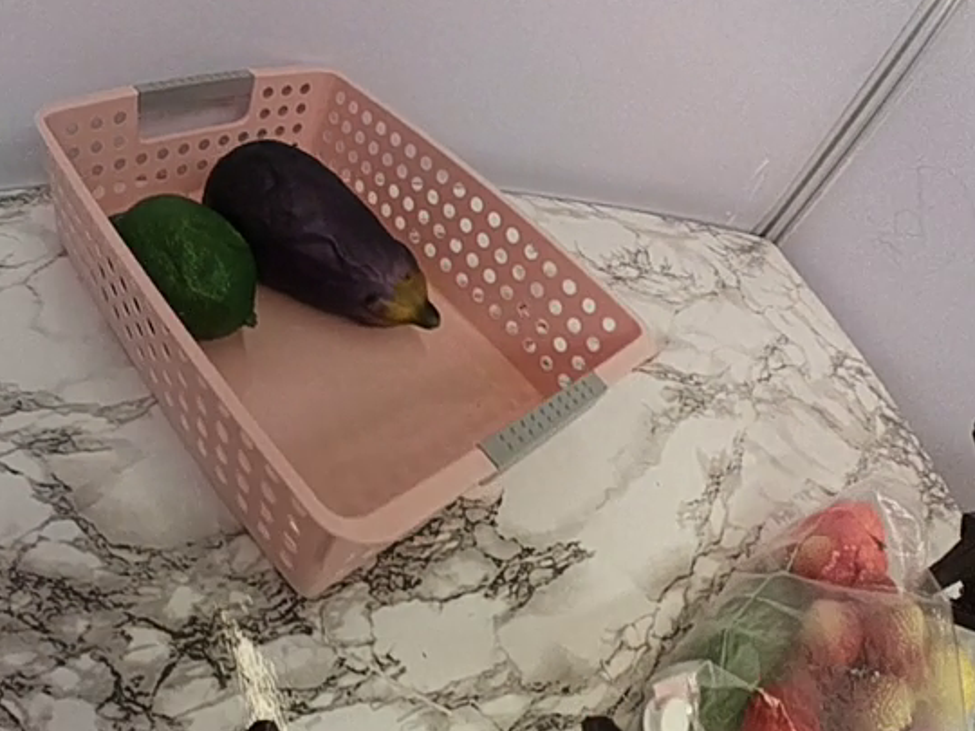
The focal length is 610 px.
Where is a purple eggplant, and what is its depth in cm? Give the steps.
Location: (320, 248)
Edges: (279, 289), (365, 207)
Size in pixels = sqrt((365 - 279)^2 + (289 - 207)^2) = 119 px
True size ≈ 6.3 cm
Distance = focal length * true size / size in pixels = 610 * 6.3 / 119 = 32.3 cm
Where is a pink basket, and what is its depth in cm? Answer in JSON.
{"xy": [333, 430], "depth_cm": 29.6}
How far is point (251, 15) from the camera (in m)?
0.32
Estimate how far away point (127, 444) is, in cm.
25.6
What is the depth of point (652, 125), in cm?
52.3
